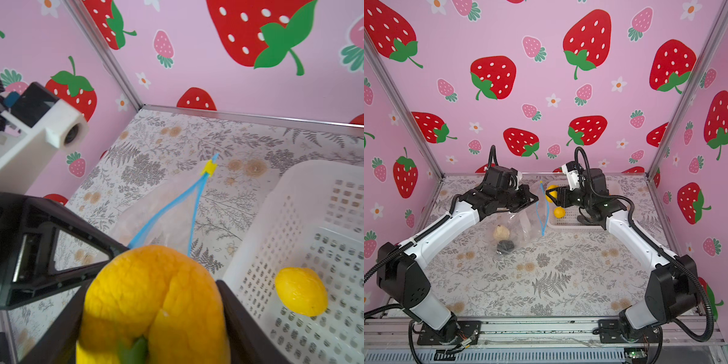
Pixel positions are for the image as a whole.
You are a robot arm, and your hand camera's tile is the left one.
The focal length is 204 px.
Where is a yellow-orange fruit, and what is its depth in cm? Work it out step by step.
Position in the image: (151, 284)
Opposite edges: (84, 304), (222, 304)
Apparent span = 222 − 84 = 138 px
Real span ≈ 5.0 cm
Distance = focal length × real span / apparent span = 204 × 5.0 / 138 = 7.4 cm
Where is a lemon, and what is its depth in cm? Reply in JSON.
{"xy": [300, 291], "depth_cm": 24.0}
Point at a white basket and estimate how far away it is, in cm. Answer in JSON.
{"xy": [276, 194], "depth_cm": 26.2}
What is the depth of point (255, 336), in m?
0.063
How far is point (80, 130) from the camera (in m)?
0.174
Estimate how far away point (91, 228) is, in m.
0.149
